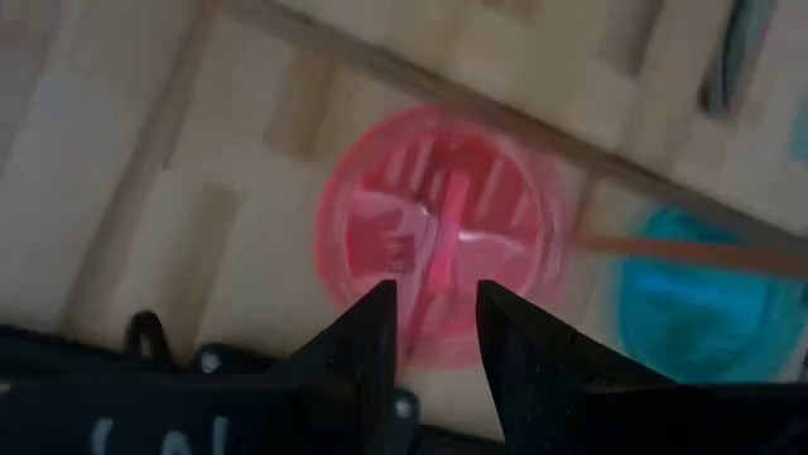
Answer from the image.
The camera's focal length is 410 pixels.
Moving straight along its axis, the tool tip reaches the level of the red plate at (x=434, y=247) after 5.3 in.
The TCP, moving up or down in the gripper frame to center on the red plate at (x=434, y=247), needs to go 1.5 in down.
